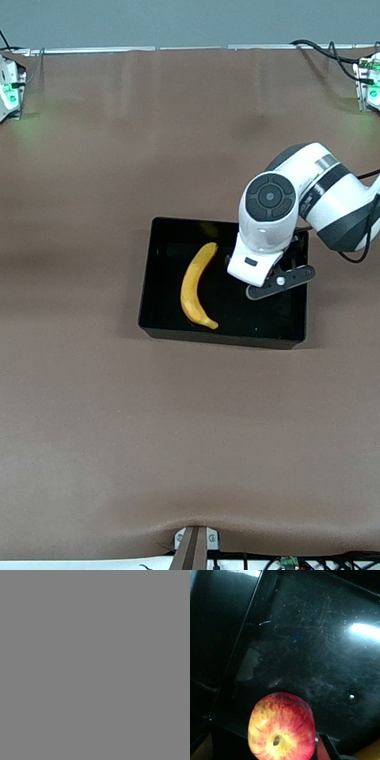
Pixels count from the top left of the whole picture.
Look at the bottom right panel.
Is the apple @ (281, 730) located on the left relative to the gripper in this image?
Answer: Nope.
